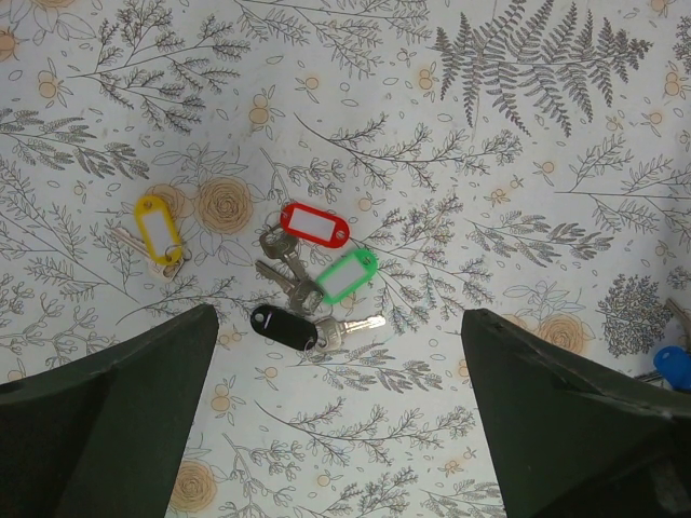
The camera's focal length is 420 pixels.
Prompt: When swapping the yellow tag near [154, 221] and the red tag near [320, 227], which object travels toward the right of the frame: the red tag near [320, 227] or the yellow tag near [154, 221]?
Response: the yellow tag

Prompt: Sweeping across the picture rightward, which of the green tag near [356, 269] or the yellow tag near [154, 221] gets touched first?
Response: the yellow tag

